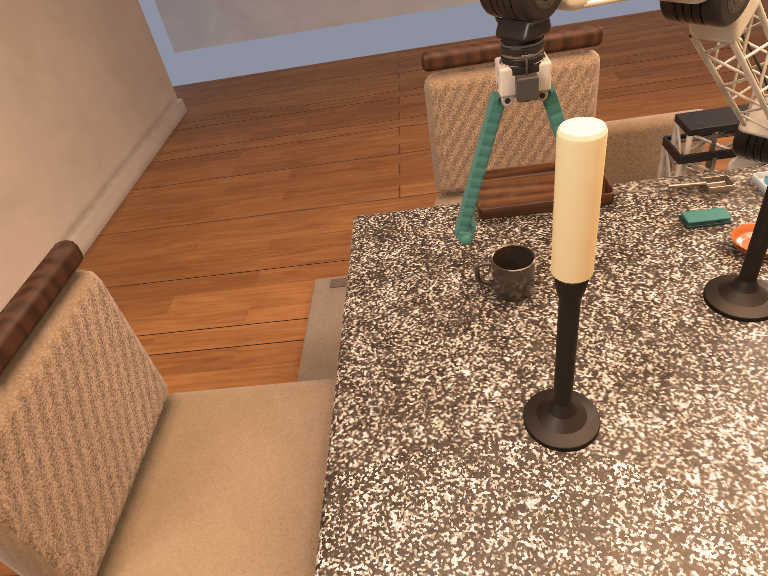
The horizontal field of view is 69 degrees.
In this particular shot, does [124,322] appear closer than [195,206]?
Yes

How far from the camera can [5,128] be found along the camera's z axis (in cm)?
274.0

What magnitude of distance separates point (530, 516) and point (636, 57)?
13.454 ft

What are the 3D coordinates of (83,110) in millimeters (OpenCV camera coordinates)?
(-1814, -1071, 3373)

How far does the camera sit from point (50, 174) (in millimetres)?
3024

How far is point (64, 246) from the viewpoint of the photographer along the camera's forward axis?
3.815 feet

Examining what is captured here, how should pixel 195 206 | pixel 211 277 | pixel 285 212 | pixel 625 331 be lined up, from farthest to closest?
1. pixel 195 206
2. pixel 285 212
3. pixel 211 277
4. pixel 625 331

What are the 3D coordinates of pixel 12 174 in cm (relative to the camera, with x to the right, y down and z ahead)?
(-183.0, -55.9, 275.3)

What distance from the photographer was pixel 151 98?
421.6 cm

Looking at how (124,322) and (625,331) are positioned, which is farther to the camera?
(124,322)

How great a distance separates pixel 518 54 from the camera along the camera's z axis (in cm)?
80.9

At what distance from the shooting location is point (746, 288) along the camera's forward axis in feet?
3.479

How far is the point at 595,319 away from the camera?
1.121 metres

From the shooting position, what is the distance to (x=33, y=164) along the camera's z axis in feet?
9.529

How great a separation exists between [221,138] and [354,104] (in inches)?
40.01

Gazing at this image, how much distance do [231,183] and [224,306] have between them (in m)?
1.223

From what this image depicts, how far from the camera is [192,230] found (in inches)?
124.17

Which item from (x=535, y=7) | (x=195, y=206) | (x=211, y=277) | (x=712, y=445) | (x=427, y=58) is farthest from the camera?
(x=195, y=206)

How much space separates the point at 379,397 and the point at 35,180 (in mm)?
2695

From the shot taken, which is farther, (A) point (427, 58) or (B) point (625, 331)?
(A) point (427, 58)

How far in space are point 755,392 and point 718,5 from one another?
681 mm

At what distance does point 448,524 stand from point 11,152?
2912 millimetres

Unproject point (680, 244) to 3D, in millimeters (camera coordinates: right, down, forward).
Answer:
(665, -98, 1254)
